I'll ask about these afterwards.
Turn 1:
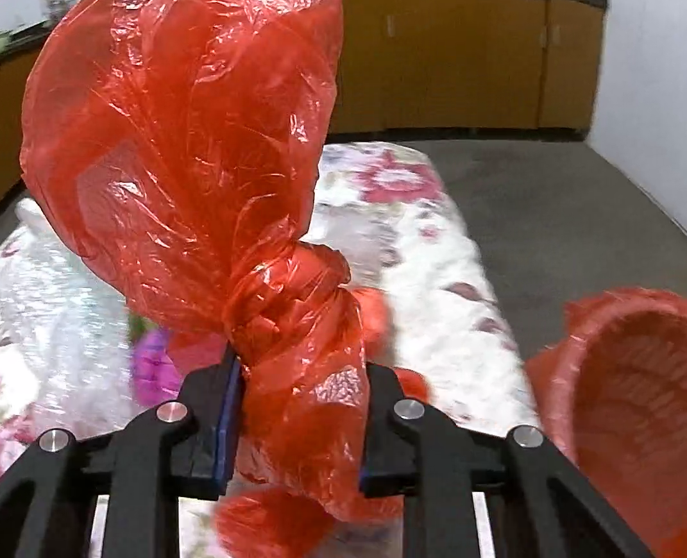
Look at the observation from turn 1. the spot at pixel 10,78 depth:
122.9 centimeters
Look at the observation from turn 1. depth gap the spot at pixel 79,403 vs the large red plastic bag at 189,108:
14.5 centimeters
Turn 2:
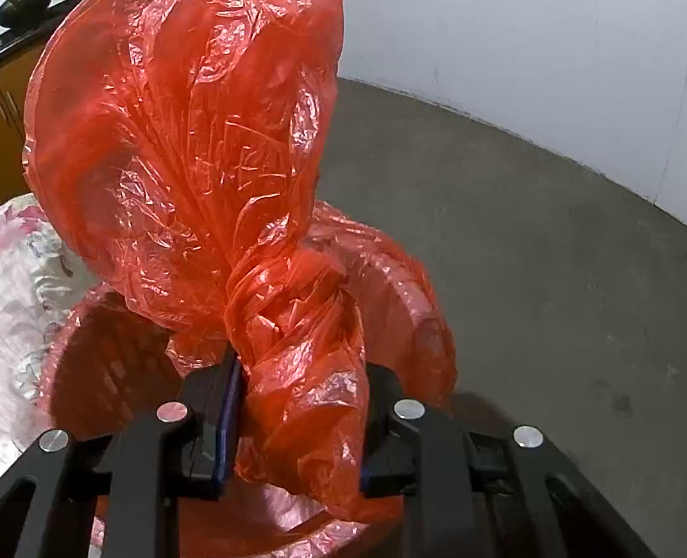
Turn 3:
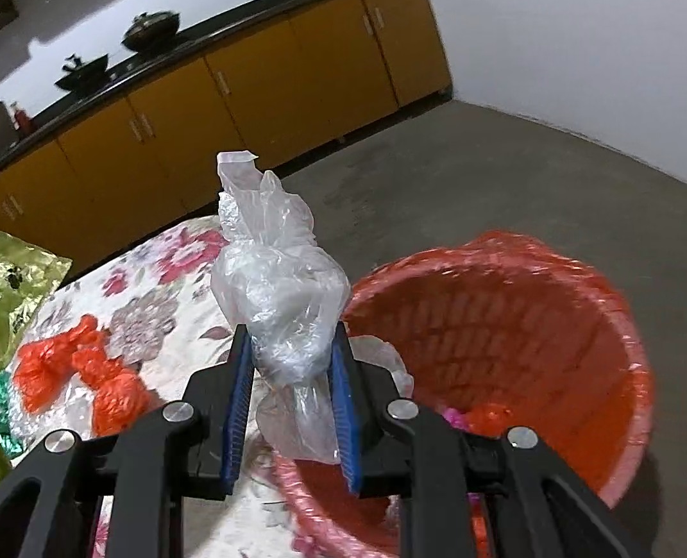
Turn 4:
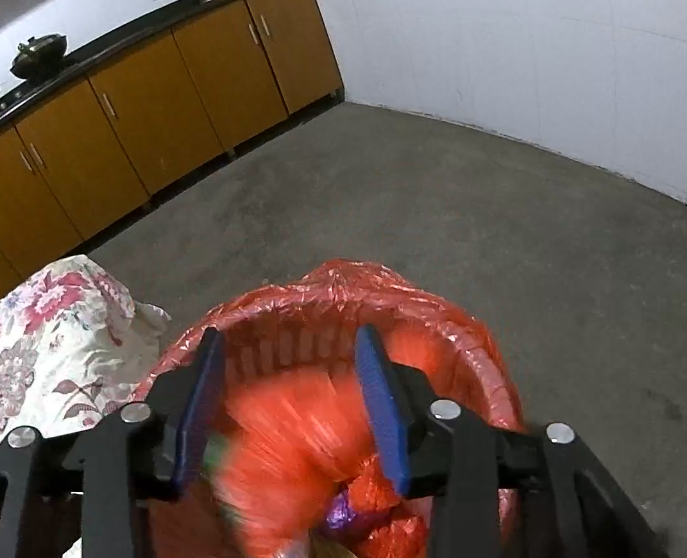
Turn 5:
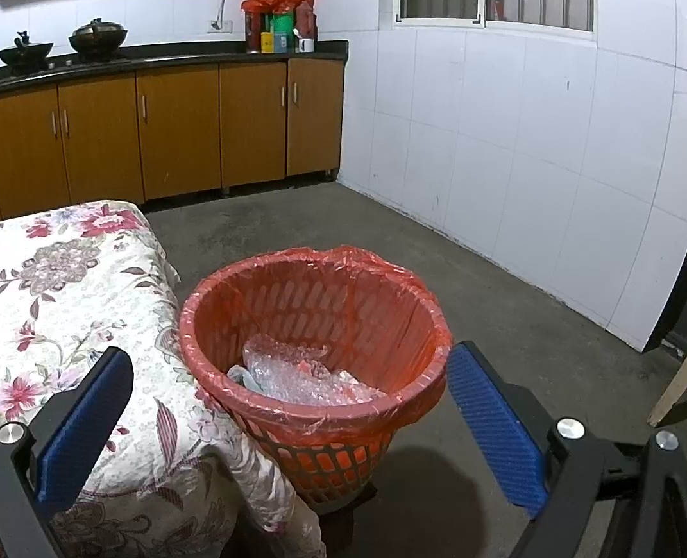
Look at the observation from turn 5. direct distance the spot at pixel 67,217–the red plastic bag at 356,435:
58.8 centimeters
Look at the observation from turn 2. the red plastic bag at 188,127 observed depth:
8.4 centimeters
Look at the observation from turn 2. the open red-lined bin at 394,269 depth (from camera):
27.0 centimeters
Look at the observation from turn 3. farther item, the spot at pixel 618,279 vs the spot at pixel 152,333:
the spot at pixel 618,279
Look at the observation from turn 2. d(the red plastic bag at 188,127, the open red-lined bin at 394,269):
20.1 centimeters
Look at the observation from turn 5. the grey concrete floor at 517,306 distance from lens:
135.2 centimeters
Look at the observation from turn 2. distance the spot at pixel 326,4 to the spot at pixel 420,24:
153.7 centimeters
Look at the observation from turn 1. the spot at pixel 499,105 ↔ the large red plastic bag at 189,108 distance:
189.1 centimeters
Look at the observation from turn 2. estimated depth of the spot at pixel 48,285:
32.8 centimeters
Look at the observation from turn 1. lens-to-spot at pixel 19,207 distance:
28.0 centimeters
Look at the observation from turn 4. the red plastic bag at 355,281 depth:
32.2 centimeters
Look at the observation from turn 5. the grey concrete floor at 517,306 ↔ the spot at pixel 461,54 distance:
104.4 centimeters
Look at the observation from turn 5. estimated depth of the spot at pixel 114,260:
45.4 centimeters
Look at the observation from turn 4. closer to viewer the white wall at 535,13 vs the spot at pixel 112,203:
the white wall at 535,13
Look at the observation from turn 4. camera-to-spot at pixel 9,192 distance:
118.8 centimeters
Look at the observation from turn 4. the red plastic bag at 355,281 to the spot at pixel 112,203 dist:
160.9 centimeters
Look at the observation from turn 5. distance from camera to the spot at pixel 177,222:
176.6 centimeters
